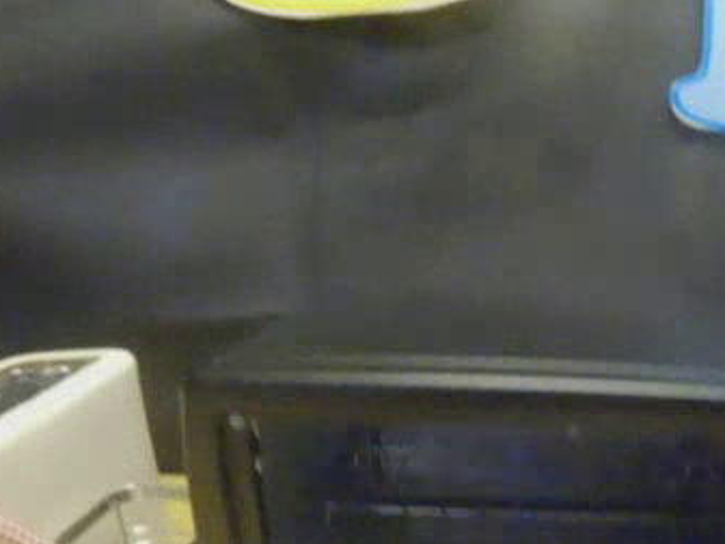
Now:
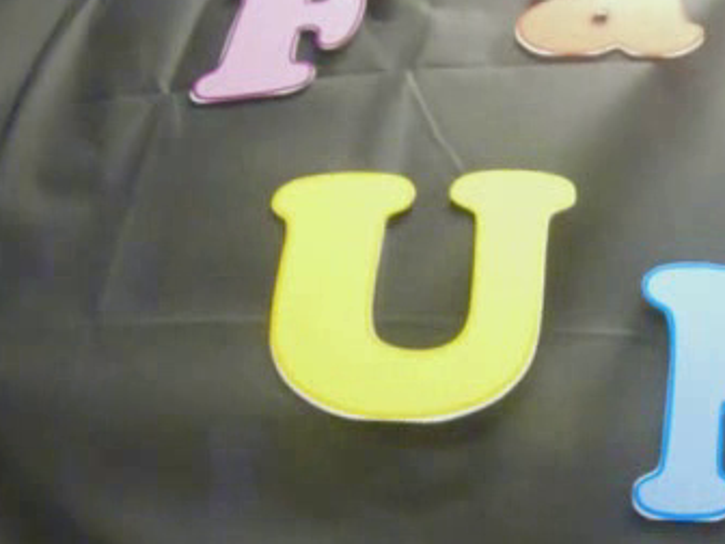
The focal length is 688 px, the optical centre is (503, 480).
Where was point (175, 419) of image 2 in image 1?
[79, 71]
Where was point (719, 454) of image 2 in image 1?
out of view
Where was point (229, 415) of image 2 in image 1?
[148, 52]
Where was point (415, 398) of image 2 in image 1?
out of view
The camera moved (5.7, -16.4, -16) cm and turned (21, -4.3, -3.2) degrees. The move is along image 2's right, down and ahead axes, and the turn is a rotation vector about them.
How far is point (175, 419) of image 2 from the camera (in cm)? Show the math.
In image 1: (79, 71)
Lens distortion: too large to triangulate
Estimated depth ≈ 71.2 cm
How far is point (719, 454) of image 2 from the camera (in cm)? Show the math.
In image 1: out of view, so can't triangulate
Estimated depth ≈ 71.3 cm
